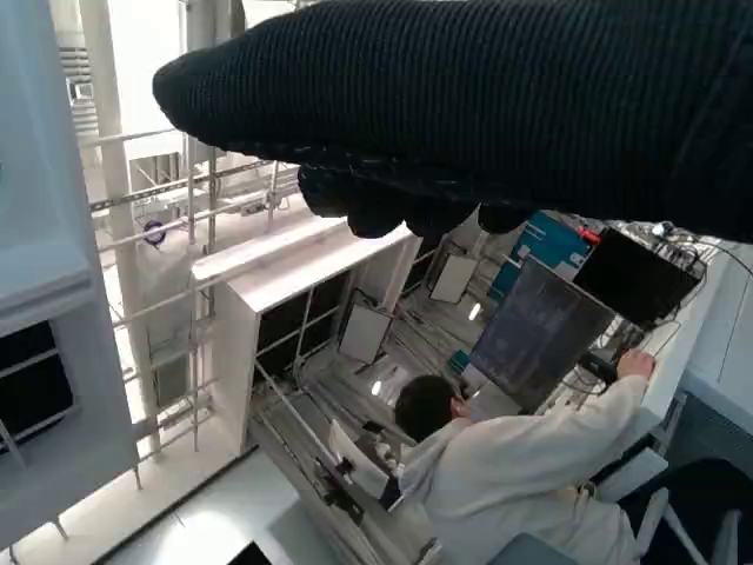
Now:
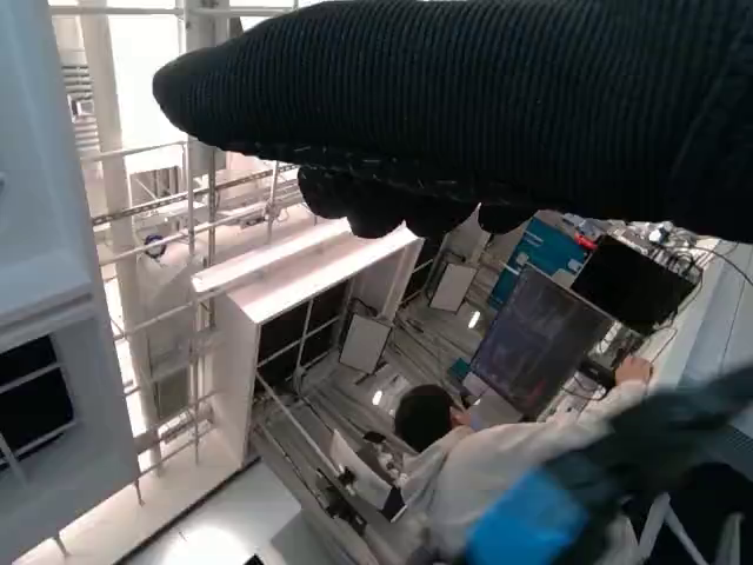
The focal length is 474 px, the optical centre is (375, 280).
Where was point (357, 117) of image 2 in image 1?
on the gripper
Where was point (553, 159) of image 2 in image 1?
on the gripper
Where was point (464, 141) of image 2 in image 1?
on the gripper
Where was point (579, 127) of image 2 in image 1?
on the gripper
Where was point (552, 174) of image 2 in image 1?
on the gripper
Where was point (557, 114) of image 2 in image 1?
on the gripper
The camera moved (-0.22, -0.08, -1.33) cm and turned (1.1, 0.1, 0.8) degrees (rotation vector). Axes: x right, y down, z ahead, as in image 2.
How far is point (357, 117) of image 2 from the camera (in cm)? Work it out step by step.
In image 1: it moves with the camera, so can't triangulate
Depth by eye ≈ 6.8 cm
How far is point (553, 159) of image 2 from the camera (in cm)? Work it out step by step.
In image 1: it moves with the camera, so can't triangulate
Depth by eye ≈ 5.9 cm
